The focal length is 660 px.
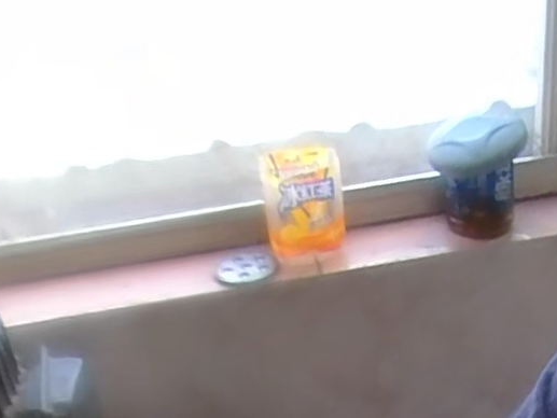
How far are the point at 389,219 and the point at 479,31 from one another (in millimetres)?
442

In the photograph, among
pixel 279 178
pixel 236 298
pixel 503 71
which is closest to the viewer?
pixel 279 178

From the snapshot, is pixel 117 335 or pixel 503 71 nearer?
pixel 117 335

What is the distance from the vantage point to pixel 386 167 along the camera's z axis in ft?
3.025

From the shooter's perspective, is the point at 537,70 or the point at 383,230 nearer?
the point at 383,230

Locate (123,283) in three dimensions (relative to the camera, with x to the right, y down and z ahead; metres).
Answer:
(-0.209, 0.101, 0.894)

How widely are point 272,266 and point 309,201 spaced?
9.5 centimetres

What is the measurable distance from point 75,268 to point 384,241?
40.8cm

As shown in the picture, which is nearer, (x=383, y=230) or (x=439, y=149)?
(x=439, y=149)

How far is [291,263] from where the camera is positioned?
32.94 inches

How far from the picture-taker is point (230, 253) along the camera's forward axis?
34.03 inches

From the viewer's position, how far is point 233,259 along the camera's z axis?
0.842 meters

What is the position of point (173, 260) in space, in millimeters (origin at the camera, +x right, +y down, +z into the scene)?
(-139, 68, 882)

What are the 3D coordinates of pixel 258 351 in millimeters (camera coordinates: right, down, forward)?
(-28, 195, 904)

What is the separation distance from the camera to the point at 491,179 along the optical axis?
2.667 ft

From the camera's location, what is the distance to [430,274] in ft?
2.691

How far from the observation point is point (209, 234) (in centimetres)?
87.3

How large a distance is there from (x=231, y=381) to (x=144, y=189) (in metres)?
0.296

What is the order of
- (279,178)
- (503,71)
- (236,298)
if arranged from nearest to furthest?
(279,178), (236,298), (503,71)

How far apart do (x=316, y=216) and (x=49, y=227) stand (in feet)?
1.345

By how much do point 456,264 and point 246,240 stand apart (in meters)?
0.284

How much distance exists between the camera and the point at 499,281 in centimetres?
83.3

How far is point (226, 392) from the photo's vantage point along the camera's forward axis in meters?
0.882
